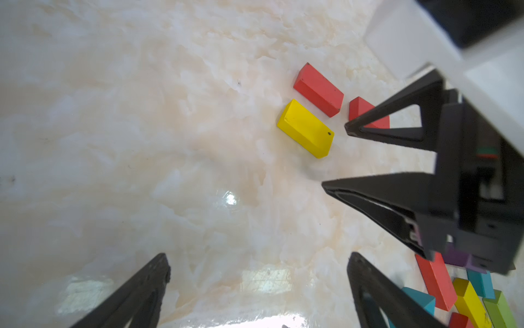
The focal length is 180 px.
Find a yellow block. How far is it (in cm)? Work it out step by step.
Position in the image: (299, 123)
Endpoints: (284, 111), (329, 148)
Apparent size = sqrt((329 - 284)^2 + (148 - 111)^2) = 58 px
Physical size: about 6.1 cm
Depth = focal length * physical size / apparent size = 180 * 6.1 / 58 = 18.9 cm
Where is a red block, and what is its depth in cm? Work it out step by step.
Position in the image: (313, 85)
Endpoints: (298, 73), (340, 108)
Apparent size = sqrt((340 - 298)^2 + (108 - 73)^2) = 55 px
Physical size: about 6.2 cm
Depth = focal length * physical size / apparent size = 180 * 6.2 / 55 = 20.3 cm
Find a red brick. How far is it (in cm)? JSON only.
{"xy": [359, 106], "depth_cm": 23.3}
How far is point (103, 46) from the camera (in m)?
0.141
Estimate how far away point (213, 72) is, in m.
0.176
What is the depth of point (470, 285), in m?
0.239
